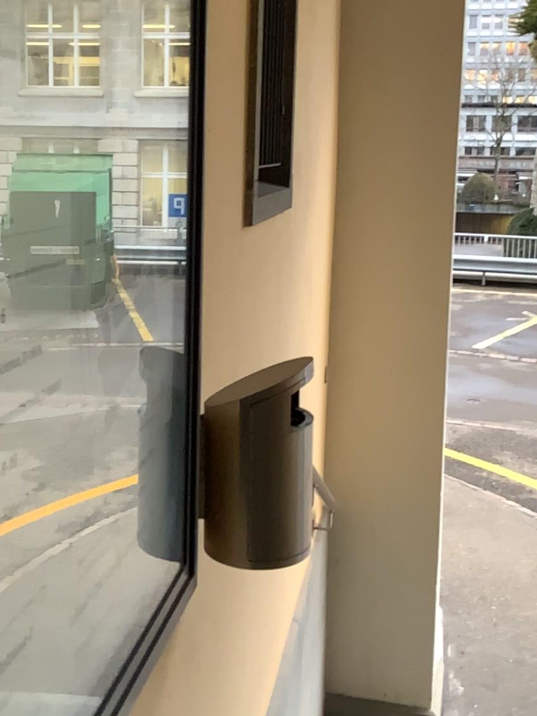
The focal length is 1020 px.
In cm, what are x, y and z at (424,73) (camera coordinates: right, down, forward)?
(60, -109, 390)

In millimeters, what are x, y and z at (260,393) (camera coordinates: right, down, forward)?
(-14, 55, 1640)

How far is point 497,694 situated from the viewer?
16.1 ft

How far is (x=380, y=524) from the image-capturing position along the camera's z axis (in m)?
4.24

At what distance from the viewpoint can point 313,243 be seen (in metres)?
3.03

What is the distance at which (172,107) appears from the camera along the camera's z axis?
1288mm

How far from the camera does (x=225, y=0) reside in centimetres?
178

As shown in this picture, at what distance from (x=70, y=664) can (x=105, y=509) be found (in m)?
0.17

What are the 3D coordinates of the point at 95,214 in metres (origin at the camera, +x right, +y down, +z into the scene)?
(-0.18, -0.15, 1.04)

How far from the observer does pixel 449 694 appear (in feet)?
16.0

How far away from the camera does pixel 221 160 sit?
1.84m

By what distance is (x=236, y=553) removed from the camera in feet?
5.54

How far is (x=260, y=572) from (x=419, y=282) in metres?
1.91

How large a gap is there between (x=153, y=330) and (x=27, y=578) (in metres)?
0.46

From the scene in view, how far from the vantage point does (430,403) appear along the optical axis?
415cm
